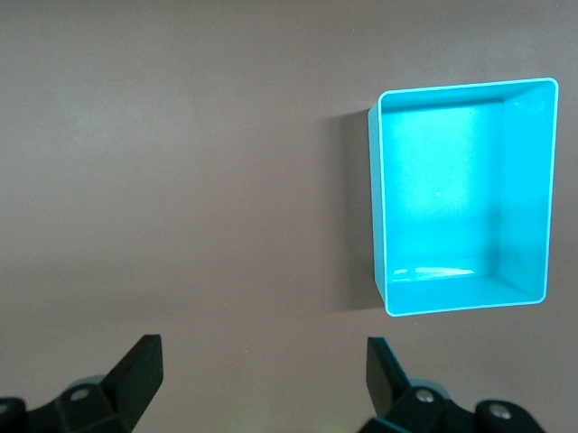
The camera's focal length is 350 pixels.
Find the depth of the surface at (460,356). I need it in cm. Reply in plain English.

The camera sees the surface at (460,356) at a depth of 64.6 centimeters.

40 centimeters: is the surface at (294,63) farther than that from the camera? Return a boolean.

True

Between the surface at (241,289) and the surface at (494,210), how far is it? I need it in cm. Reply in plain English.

Measured point to point, the surface at (494,210) and the surface at (241,289) are 45.8 centimeters apart.

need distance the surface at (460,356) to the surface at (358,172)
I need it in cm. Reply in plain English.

The Euclidean distance from the surface at (460,356) to the surface at (358,172) measures 39.6 centimeters.

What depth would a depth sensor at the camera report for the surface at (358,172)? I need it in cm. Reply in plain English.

Relative to the camera, the surface at (358,172) sits at a depth of 58.1 centimeters.

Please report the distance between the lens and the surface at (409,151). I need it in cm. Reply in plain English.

As far as I can tell, the surface at (409,151) is 57.4 centimeters from the camera.

